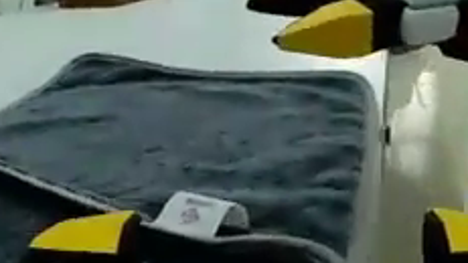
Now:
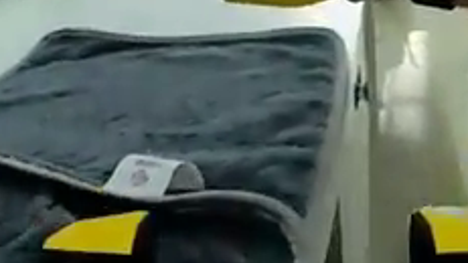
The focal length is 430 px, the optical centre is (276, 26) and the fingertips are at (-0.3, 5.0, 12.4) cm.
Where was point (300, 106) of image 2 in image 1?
[335, 149]
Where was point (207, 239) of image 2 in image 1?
out of view
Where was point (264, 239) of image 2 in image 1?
out of view
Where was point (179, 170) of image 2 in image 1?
[230, 212]
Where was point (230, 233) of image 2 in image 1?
out of view
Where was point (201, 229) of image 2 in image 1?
out of view
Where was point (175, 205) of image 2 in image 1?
[226, 246]
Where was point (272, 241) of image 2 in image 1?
out of view
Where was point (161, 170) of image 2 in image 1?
[212, 210]
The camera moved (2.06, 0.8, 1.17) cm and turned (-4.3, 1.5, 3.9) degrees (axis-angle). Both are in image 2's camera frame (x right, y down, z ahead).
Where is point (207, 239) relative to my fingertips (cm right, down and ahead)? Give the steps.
Same point in image 1: out of view, so can't triangulate
Depth ≈ 14.0 cm
Right of the camera ≈ -2.5 cm
Down from the camera ≈ 7.7 cm
From the fingertips = (right, down, depth) - fingertips = (-2.5, 7.7, 14.0) - (-0.3, 5.0, 12.4) = (-2.2, 2.7, 1.6) cm
Is that point where the fingertips would close? no
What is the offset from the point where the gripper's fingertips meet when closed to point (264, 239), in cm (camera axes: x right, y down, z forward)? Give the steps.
Same point in image 1: out of view, so can't triangulate
Depth ≈ 13.9 cm
Right of the camera ≈ -0.4 cm
Down from the camera ≈ 7.6 cm
From the fingertips = (right, down, depth) - fingertips = (-0.4, 7.6, 13.9) - (-0.3, 5.0, 12.4) = (-0.1, 2.6, 1.5) cm
Is that point where the fingertips would close? no
